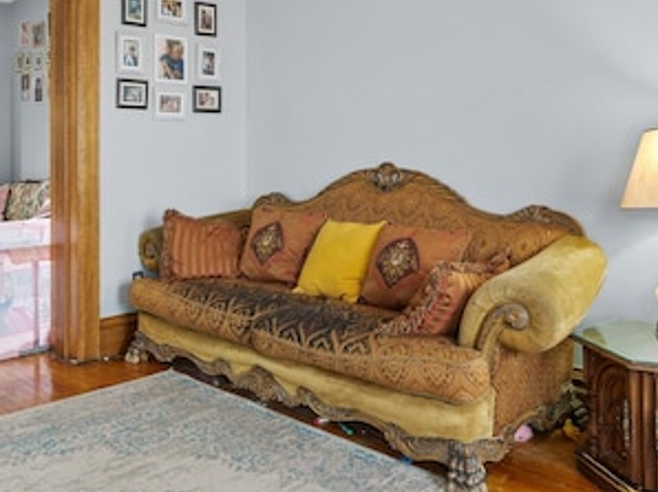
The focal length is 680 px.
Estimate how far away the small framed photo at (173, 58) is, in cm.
437.1
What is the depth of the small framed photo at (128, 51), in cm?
416.8
